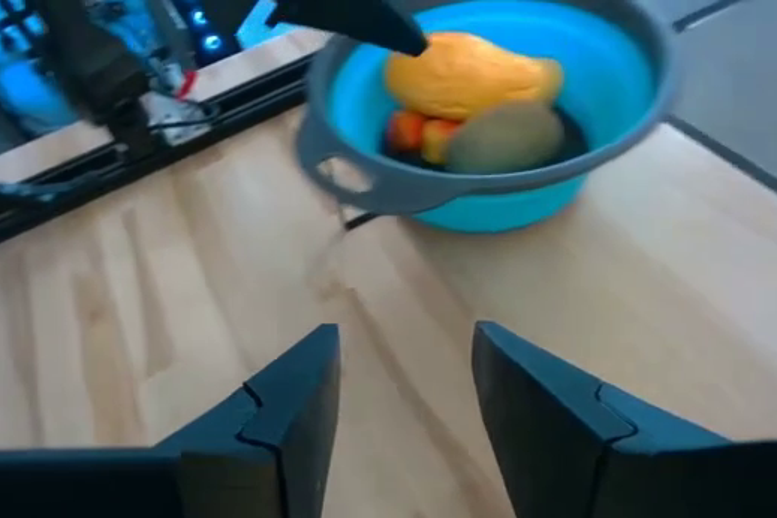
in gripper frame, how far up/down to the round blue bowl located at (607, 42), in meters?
Shift 0.081 meters up.

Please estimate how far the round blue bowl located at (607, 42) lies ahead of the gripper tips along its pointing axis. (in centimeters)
23.2 centimeters along the approach axis.

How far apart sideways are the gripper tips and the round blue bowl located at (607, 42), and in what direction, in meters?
Should be 0.135 meters right.

